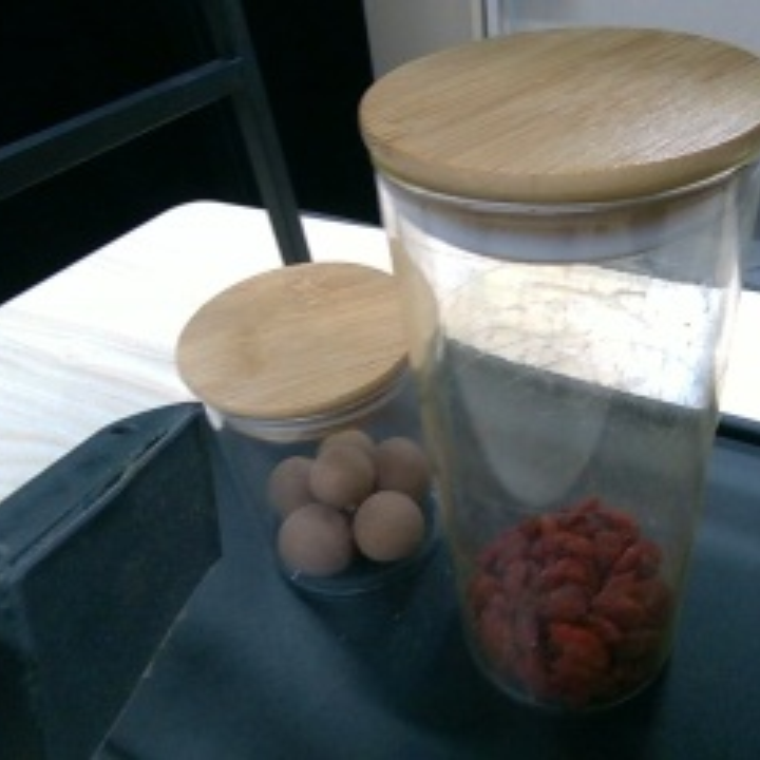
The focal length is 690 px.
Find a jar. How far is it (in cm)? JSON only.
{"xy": [292, 343], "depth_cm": 18.4}
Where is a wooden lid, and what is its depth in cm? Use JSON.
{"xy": [562, 115], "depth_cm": 10.3}
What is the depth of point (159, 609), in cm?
7.9
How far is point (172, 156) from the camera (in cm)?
126.7
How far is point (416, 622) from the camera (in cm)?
21.4
